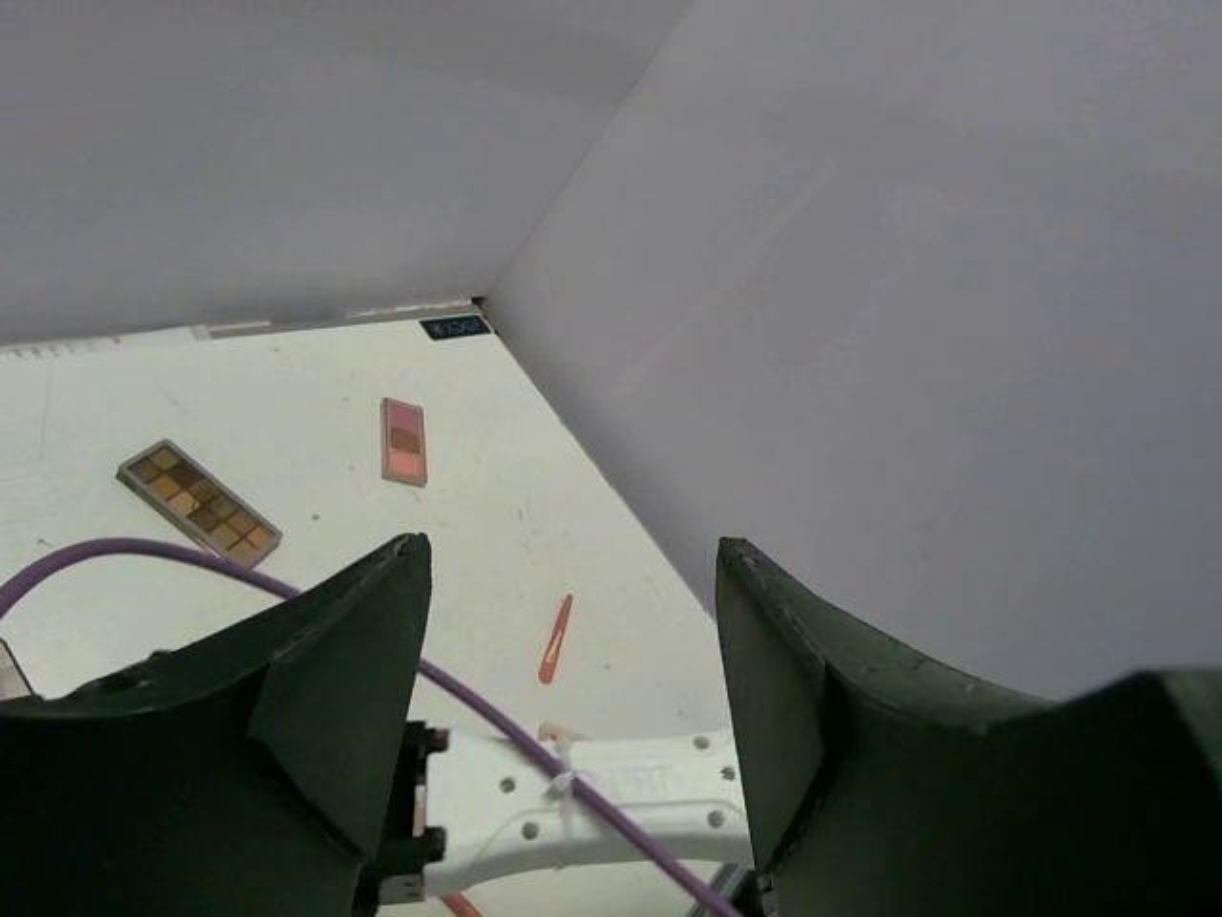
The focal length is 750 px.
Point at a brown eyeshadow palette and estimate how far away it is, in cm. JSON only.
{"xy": [167, 478], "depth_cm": 61.8}
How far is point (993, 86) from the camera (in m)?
0.68
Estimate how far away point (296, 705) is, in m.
0.09
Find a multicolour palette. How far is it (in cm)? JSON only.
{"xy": [405, 463], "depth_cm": 78.5}
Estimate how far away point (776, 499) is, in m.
0.91
